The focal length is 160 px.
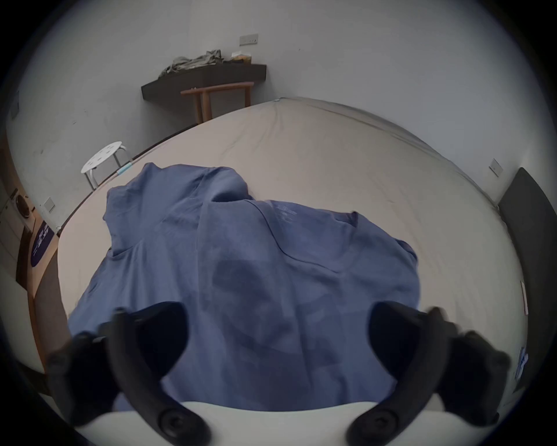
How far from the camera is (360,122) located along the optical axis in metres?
0.666

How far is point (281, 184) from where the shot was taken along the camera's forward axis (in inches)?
10.98

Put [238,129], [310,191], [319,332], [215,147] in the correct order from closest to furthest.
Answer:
[319,332] → [310,191] → [215,147] → [238,129]

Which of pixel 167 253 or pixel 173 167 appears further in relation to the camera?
pixel 173 167

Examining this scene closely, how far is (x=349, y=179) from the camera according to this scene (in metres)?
0.310

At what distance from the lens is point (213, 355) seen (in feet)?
0.356

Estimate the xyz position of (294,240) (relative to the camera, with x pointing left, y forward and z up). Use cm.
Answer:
(-1.8, 18.6, -2.0)

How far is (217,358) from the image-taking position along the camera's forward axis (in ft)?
0.350

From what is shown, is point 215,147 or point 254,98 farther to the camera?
point 254,98

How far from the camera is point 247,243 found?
0.133m

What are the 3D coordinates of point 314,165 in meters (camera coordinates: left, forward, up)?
(-0.075, 0.330, 0.124)

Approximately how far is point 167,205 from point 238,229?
0.160 meters

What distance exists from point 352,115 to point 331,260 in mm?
925

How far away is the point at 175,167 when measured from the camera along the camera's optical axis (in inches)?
10.84

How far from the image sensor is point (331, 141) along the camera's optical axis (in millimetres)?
427

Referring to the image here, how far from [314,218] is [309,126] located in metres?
0.438

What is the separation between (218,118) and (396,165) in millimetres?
642

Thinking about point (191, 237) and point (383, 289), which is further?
point (191, 237)

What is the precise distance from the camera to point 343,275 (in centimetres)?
16.5

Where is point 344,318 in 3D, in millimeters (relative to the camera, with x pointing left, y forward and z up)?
(-66, 140, -96)

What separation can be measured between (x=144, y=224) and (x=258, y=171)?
217 mm

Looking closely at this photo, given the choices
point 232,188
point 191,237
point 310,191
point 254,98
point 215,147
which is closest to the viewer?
point 191,237

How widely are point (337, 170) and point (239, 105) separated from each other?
4.100 ft
